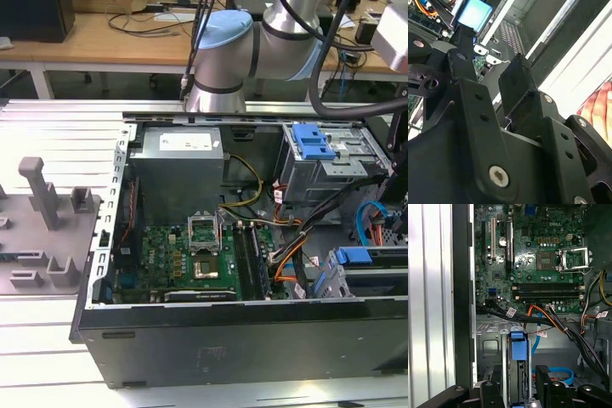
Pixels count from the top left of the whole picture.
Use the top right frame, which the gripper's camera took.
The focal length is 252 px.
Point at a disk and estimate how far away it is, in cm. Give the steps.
Pixel: (475, 13)
Endpoints: (464, 8), (486, 20)
Size in the image = √((486 − 464)² + (20 − 8)²) = 25 px
Physical size ≈ 2.3 cm
Depth = focal length × physical size ÷ size in the image = 252 × 2.3 ÷ 25 = 23.2 cm
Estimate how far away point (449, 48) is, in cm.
12.7
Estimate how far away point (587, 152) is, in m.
0.105
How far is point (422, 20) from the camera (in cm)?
36.5
